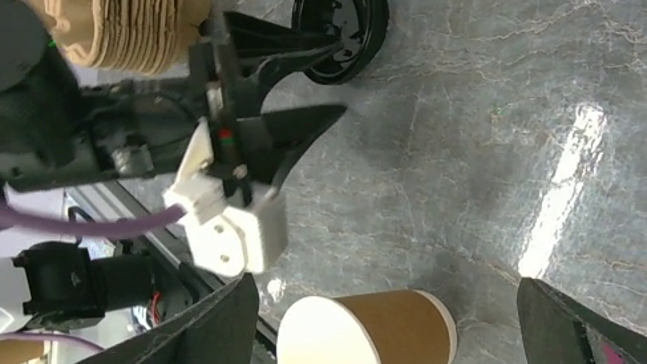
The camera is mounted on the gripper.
How far does the round black plastic lid near x=340, y=1 sit to either side of the jaws? (in centimetres) 4 cm left.
Hey, is the cup near x=359, y=356 within 20 cm of your fingertips right now? Yes.
how far is the round black plastic lid near x=340, y=1 in front of gripper along the direction its pointing
(in centimetres) About 29 cm.
